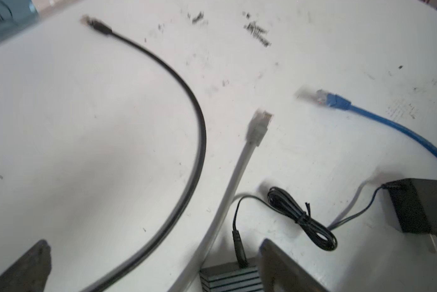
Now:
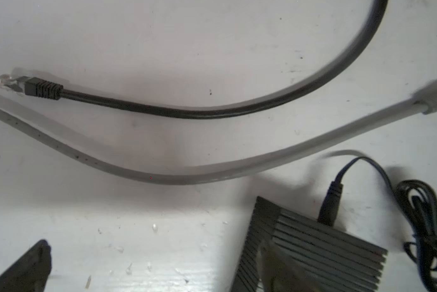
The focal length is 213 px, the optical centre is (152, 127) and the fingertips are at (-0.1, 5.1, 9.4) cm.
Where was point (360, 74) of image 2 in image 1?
[215, 149]
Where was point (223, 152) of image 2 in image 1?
[178, 264]
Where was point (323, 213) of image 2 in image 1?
[238, 256]
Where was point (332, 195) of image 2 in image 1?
[236, 241]
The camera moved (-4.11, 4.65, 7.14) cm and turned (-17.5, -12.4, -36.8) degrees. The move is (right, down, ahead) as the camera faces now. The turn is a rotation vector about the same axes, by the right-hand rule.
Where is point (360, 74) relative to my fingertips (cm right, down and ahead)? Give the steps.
In image 1: (215, 149)
Lens distortion: small
Corrected for the turn = (215, 149) rotated by (17.5, 12.4, 36.8) degrees = (257, 138)
Disparity in x = 257 - 360 = -103 px
Pixels from centre = 257 - 152 = 105 px
Depth = (focal length * move right - pixels from centre * move ahead) / disparity = (213 * (-4.11) - 105 * 7.14) / (-103) = (-875.43 - 749.7) / (-103) = -1625.13 / (-103) = 15.8 cm
Right of the camera: about 15.5 cm
Down from the camera: about -3.6 cm
Offset = (right, down, depth) - fingertips = (15.5, -3.6, 15.8) - (-0.1, 5.1, 9.4) = (15.6, -8.7, 6.4) cm
If I closed now, would that point be between the fingertips? no
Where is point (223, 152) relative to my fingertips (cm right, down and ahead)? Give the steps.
In image 1: (178, 264)
Lens distortion: small, but non-square pixels can throw off triangulation
Depth by eye: about 15.4 cm
Right of the camera = (x - centre x) * depth / focal length = (223 - 152) * 15.4 / 213 = 5.1 cm
Down from the camera = (y - centre y) * depth / focal length = (152 - 127) * 15.4 / 213 = 1.8 cm
Offset = (right, down, depth) - fingertips = (5.1, 1.8, 15.4) - (-0.1, 5.1, 9.4) = (5.2, -3.3, 6.0) cm
If I closed now, would that point be between the fingertips? no
